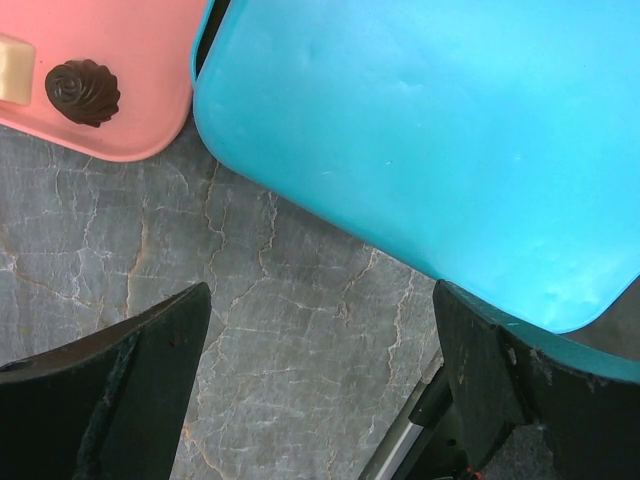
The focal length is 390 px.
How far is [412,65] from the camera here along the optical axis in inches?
4.70

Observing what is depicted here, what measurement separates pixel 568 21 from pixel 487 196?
0.06 metres

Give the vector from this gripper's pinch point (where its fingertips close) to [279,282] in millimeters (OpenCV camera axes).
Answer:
(-24, 4, 70)

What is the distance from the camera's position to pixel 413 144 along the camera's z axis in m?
0.13

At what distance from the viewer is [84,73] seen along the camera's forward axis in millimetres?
169

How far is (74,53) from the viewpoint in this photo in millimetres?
176

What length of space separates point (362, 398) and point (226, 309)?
10.2 centimetres

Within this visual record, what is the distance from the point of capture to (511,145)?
0.425 ft

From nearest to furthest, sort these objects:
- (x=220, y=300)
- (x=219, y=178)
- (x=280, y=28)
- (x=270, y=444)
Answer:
(x=280, y=28) → (x=219, y=178) → (x=220, y=300) → (x=270, y=444)

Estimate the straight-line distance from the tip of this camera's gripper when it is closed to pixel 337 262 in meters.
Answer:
0.07

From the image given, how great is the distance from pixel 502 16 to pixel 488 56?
12mm

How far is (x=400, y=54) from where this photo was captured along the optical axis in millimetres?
118

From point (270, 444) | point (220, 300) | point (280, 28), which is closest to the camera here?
point (280, 28)

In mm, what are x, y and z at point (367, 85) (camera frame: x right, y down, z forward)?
(13, -48, 120)

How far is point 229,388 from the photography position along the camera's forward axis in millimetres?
239

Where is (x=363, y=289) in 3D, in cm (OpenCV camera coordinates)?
(2.1, 2.7, 22.3)

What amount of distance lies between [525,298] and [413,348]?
99mm

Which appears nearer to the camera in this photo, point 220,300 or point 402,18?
point 402,18

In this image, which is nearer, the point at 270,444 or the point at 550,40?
the point at 550,40

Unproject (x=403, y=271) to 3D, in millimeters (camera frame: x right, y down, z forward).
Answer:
(44, 17, 220)

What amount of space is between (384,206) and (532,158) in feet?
0.17

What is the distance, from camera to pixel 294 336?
230mm

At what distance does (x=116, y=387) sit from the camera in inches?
3.24

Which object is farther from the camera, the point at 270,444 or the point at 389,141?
the point at 270,444

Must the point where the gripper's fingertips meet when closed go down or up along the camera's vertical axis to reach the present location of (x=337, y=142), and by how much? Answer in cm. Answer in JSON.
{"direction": "up", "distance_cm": 5.0}

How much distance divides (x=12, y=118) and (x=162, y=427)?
0.16m

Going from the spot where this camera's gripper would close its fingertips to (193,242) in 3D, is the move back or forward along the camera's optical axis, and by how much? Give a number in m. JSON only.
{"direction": "forward", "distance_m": 0.060}
